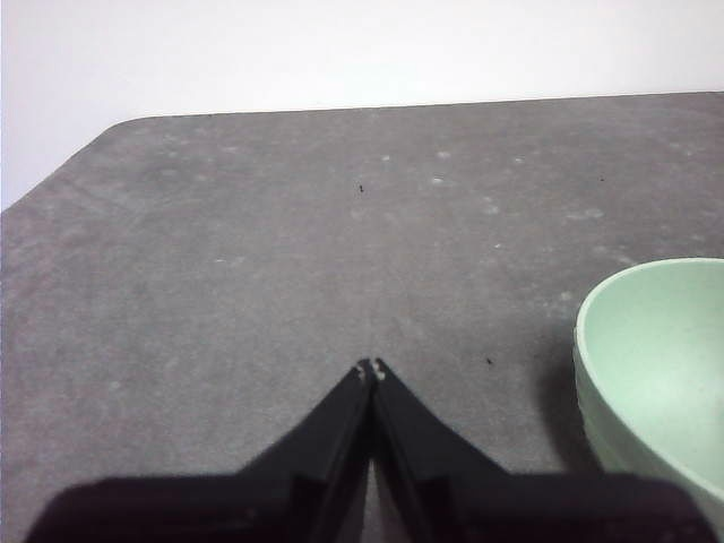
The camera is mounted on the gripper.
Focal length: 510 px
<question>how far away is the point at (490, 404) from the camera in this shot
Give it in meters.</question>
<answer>0.282 meters.</answer>
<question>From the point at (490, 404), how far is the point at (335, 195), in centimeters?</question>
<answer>29.9 centimeters.</answer>
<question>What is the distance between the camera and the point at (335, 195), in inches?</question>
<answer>20.4 inches.</answer>
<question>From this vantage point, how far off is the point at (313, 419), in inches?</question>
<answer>3.8 inches.</answer>
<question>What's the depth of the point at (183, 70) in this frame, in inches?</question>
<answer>29.1 inches.</answer>
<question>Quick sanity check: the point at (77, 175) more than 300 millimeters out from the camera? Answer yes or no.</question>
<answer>Yes.</answer>
